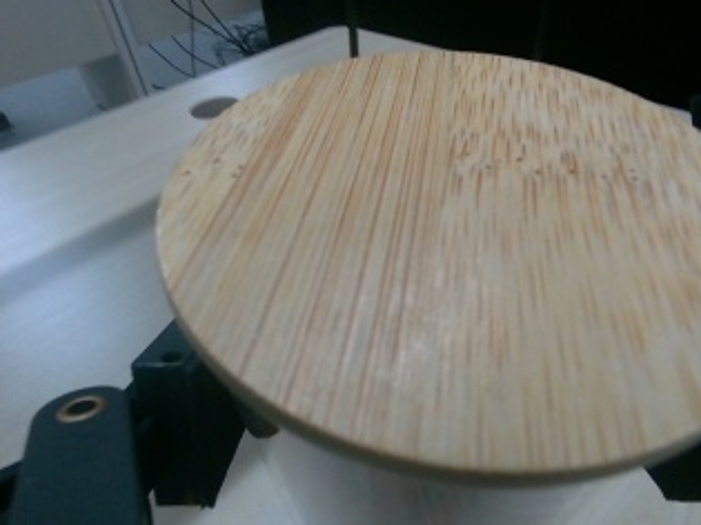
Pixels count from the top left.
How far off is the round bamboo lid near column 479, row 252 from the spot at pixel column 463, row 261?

Around 0.3 cm.

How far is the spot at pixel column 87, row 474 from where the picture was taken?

Around 6.3 cm.

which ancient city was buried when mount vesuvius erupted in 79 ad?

pompeii was buried under ash, along with nearby herculaneum.

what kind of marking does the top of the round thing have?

it has thin brown streaks of grain running across it, with a few small dark specks.

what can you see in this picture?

a jar with a wooden lid, a table, gripper fingers, some cables

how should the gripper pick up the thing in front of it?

grip it gently by the sides

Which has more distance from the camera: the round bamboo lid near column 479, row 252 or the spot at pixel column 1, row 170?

The spot at pixel column 1, row 170.

